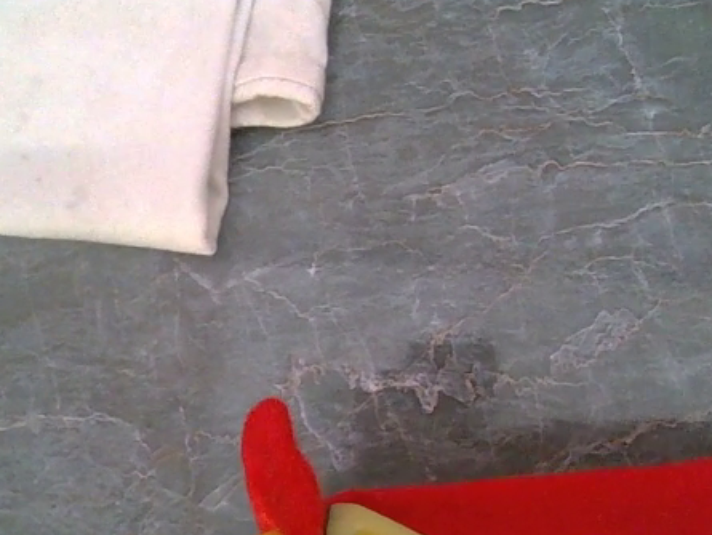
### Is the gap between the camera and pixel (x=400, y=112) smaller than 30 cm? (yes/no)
yes

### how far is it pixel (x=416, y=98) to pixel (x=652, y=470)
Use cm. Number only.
9.9

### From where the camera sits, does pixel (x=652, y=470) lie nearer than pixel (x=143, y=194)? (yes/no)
yes

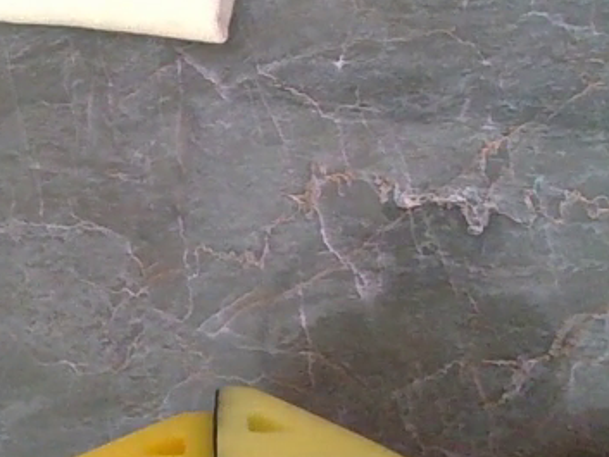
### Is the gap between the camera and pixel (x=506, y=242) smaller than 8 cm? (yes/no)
no

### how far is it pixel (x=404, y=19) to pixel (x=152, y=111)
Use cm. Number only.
5.8

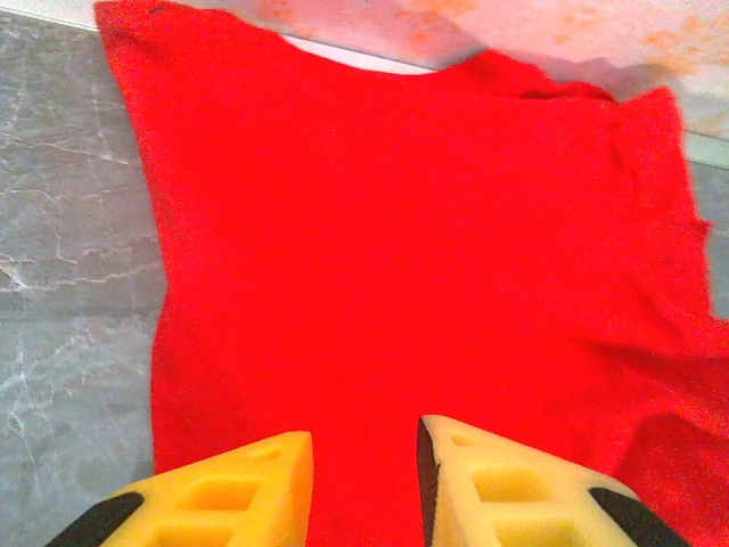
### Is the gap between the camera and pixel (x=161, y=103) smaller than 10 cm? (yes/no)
no

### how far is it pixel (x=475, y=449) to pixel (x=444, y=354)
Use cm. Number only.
11.0

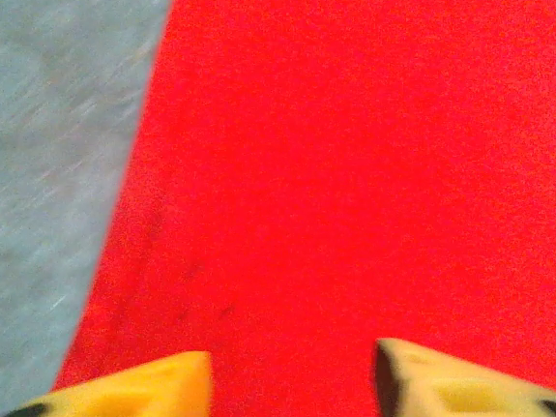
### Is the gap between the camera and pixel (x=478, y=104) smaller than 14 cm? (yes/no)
no

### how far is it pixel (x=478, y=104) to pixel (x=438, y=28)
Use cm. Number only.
4.4

